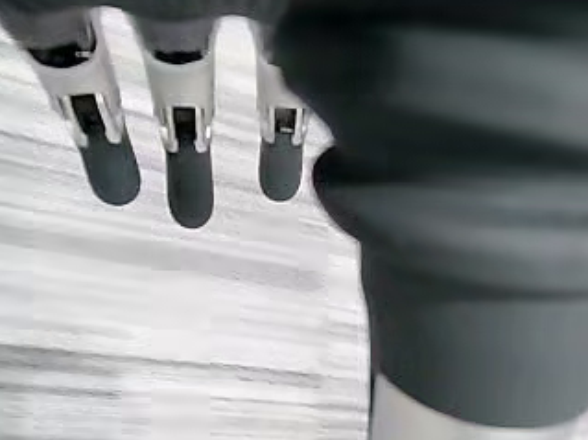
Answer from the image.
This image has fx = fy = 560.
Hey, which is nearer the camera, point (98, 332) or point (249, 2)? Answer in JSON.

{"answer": "point (249, 2)"}

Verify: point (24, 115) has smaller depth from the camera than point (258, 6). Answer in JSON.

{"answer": false}

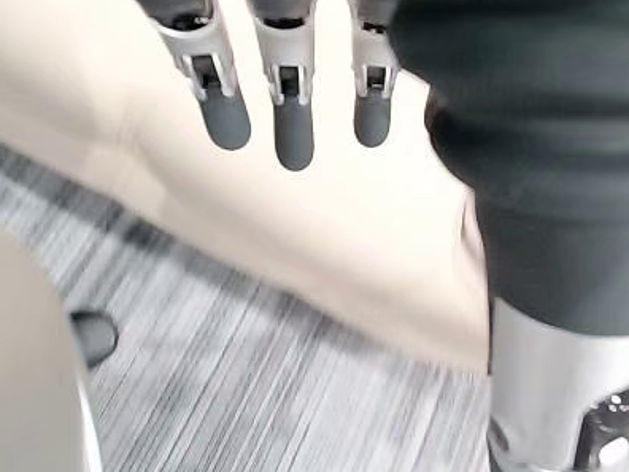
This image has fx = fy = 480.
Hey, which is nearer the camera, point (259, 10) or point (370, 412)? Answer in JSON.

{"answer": "point (259, 10)"}

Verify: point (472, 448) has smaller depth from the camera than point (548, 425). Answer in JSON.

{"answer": false}

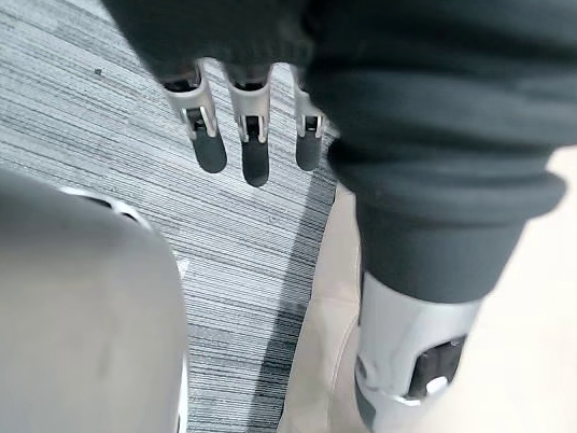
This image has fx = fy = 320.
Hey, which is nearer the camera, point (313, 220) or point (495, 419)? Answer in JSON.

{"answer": "point (495, 419)"}

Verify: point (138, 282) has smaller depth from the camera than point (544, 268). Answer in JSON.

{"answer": true}

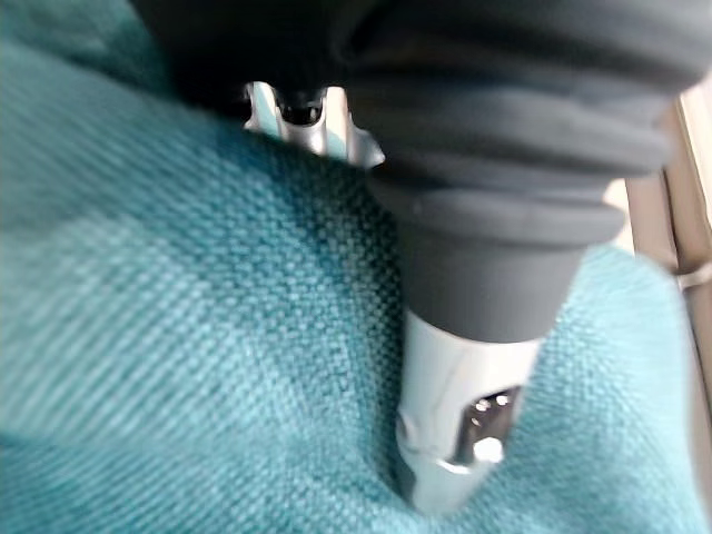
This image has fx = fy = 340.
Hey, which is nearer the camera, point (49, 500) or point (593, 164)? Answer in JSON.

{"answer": "point (593, 164)"}

